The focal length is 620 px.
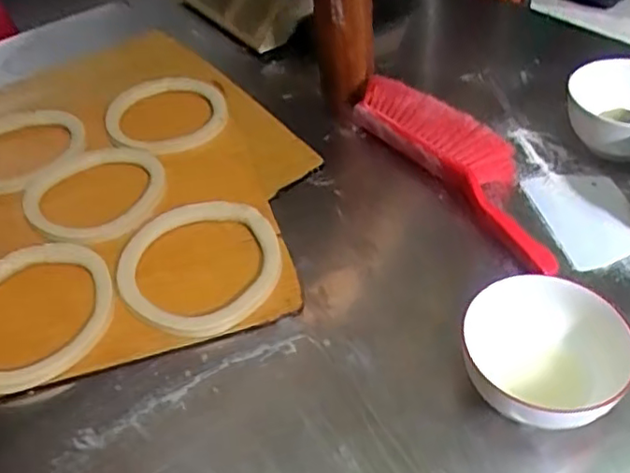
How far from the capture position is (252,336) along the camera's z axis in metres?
0.645

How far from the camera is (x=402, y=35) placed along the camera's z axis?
1.348 meters

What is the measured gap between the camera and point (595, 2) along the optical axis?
1754 millimetres

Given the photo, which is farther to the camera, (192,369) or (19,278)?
(19,278)

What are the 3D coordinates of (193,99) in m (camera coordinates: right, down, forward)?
(-0.209, -0.234, 1.068)

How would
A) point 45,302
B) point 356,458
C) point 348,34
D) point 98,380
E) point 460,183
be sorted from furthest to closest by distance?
1. point 348,34
2. point 460,183
3. point 45,302
4. point 98,380
5. point 356,458

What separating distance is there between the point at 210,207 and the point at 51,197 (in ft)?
0.948

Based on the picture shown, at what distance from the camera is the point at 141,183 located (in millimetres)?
863

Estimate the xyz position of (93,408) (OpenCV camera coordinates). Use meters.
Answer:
(-0.207, 0.161, 0.582)

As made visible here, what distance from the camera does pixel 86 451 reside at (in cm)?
55.1

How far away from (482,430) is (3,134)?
2.757ft

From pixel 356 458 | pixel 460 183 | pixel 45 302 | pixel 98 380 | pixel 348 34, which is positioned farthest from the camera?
pixel 348 34

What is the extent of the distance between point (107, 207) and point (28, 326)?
0.263 meters

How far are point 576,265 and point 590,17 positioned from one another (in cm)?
131.9

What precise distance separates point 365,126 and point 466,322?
1.410ft

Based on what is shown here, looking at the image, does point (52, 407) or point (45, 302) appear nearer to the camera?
point (52, 407)

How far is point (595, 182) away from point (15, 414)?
71.0 centimetres

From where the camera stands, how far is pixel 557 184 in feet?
2.615

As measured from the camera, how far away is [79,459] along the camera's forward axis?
1.788 feet

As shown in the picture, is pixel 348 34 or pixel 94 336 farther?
pixel 348 34

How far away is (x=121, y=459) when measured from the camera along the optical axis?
54.2 centimetres

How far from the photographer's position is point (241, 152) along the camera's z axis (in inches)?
35.14

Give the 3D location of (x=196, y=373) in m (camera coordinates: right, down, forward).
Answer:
(-0.115, 0.133, 0.607)
